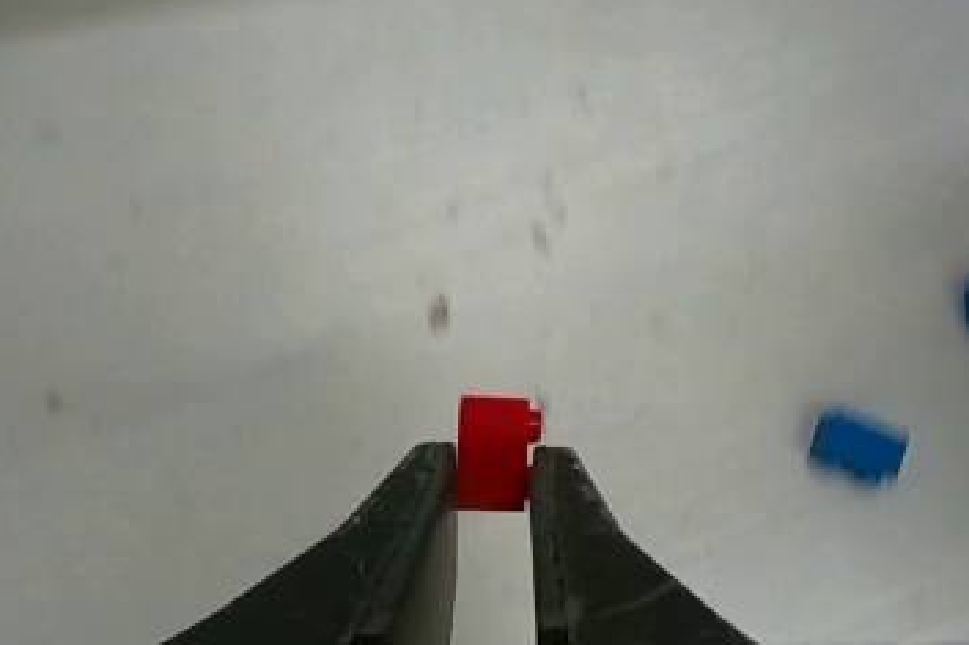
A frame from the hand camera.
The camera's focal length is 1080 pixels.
Prompt: How far do I shift left or right to line up with the small blue brick at pixel (855, 446)? A rough figure will do.
Response: 64 mm to the right

Prompt: how far do the fingers have to go forward to get to the small blue brick at pixel (855, 446)
A rough figure will do.
Response: 34 mm

